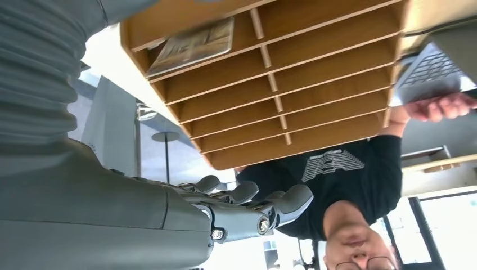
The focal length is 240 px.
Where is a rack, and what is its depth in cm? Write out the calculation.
Location: (259, 92)
Opposite edges: (151, 84), (392, 84)
Apparent size = 392 − 151 = 241 px
Actual size ≈ 20.9 cm
Depth = focal length × actual size / apparent size = 240 × 20.9 / 241 = 20.8 cm
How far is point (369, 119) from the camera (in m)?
0.250
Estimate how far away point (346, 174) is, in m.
0.763
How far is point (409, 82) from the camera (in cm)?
43.0
